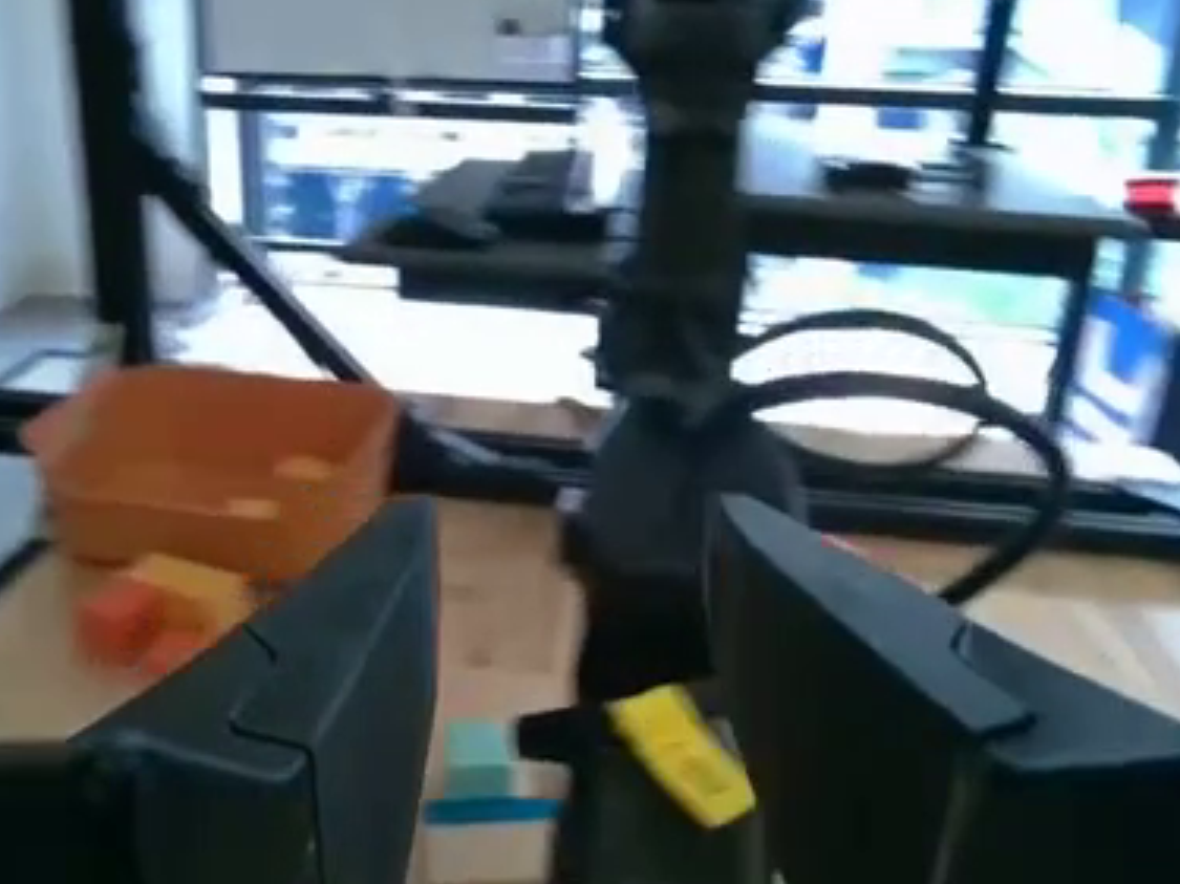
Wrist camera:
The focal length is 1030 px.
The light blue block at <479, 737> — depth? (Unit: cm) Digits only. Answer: 43.5
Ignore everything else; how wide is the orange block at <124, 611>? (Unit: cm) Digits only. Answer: 4.1
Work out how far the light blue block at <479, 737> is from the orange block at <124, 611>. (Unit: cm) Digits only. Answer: 20.2
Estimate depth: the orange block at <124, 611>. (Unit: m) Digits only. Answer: 0.518
